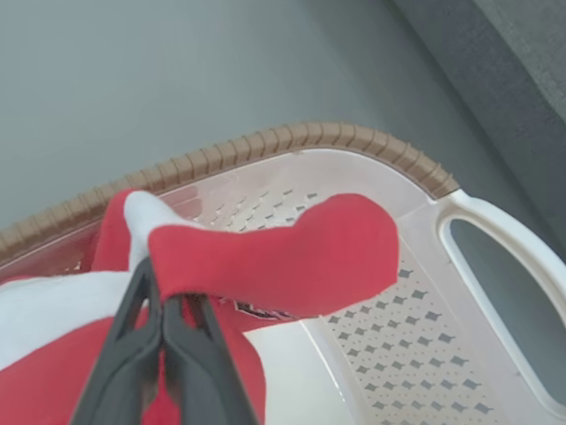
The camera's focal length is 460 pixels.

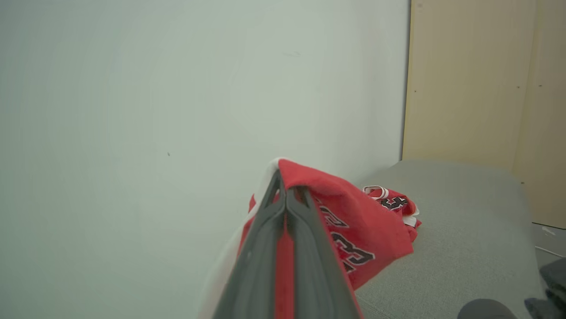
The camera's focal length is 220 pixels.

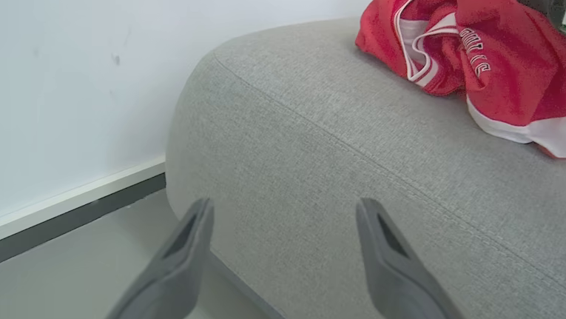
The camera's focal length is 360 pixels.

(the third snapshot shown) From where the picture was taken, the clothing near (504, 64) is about 315 millimeters away.
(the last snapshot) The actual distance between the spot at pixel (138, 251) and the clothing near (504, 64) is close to 516 millimeters.
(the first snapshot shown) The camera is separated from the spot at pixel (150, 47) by 367 millimeters.
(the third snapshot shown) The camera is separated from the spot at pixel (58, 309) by 433 millimeters.
